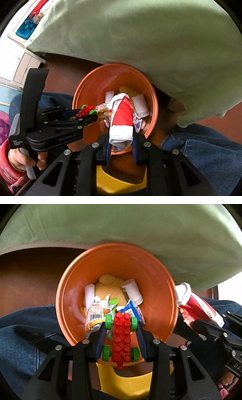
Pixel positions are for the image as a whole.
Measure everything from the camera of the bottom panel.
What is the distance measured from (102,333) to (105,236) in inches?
5.92

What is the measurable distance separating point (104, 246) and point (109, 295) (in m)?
0.158

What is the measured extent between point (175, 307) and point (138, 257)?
0.453 ft

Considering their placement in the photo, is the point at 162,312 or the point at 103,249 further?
the point at 162,312

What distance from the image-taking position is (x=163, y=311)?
224 mm

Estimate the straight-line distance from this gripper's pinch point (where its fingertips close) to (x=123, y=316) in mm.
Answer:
20

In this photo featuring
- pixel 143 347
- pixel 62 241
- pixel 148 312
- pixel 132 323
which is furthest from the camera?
pixel 148 312

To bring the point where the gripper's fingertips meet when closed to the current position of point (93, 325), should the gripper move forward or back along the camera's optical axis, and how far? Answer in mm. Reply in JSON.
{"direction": "forward", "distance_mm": 37}

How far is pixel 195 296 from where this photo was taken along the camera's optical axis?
0.087 metres

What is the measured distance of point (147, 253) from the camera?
0.520 ft

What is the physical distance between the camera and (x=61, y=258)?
1.189 ft

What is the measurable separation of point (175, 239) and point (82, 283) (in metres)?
0.224

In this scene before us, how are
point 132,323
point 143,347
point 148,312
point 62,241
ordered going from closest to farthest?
1. point 143,347
2. point 132,323
3. point 62,241
4. point 148,312

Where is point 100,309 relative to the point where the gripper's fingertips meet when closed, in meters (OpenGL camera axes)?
(-0.046, 0.018, -0.073)

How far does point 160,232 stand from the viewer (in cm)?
9.8

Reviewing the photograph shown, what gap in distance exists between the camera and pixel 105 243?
13.7 centimetres

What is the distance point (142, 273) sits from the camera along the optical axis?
234 mm

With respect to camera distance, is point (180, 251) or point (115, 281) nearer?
point (180, 251)

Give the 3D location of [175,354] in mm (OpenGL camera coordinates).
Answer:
(46, -46, -61)

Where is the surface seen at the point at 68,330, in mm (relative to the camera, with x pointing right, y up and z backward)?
(-87, -47, -130)

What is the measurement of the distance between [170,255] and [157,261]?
0.103 ft

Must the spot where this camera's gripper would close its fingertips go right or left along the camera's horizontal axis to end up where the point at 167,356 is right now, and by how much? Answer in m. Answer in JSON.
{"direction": "right", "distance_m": 0.037}

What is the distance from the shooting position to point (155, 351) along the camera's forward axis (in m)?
0.068

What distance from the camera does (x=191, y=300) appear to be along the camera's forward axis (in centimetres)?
8.7

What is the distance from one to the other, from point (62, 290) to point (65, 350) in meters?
0.095

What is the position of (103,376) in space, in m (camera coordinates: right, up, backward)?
(-0.065, -0.281, -0.260)
